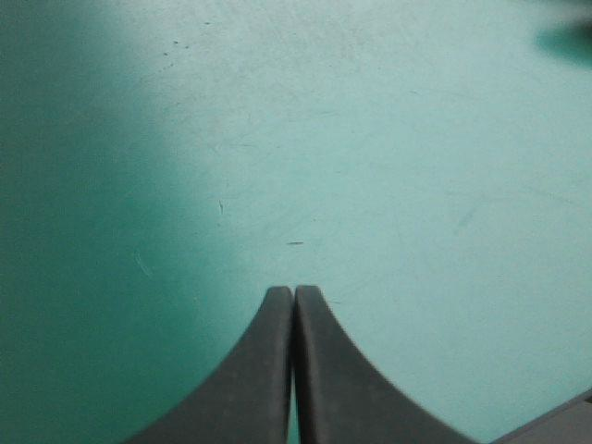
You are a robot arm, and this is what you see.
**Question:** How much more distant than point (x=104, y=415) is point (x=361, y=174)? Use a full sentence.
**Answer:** Seen from the camera, point (x=361, y=174) lies further off than point (x=104, y=415) by about 2.3 inches.

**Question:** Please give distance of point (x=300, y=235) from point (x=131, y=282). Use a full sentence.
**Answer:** Measured point to point, point (x=300, y=235) and point (x=131, y=282) are 3.8 inches apart.

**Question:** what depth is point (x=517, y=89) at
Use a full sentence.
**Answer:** Looking through the camera, point (x=517, y=89) is about 12.1 inches away.

